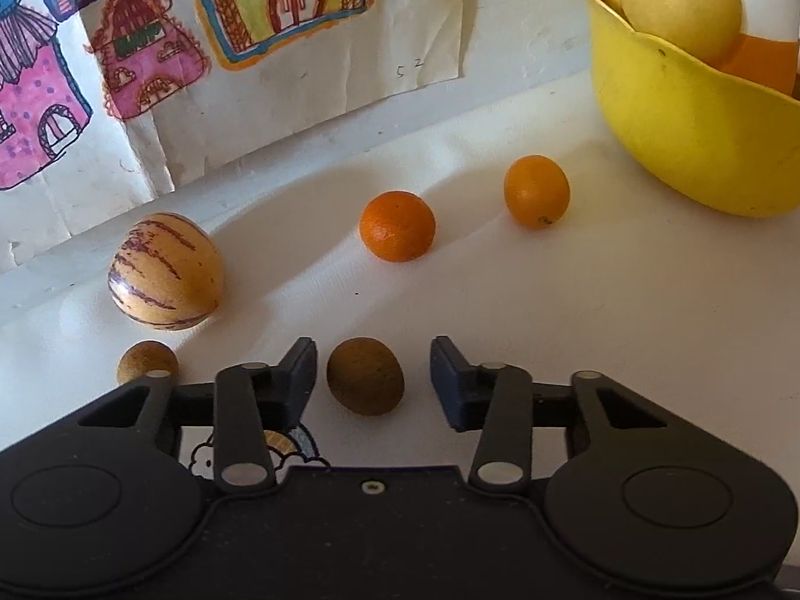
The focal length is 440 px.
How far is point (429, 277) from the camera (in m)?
0.194
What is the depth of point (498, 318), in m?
0.177
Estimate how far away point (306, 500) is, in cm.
5.1
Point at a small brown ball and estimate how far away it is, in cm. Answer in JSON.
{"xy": [363, 372], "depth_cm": 14.6}
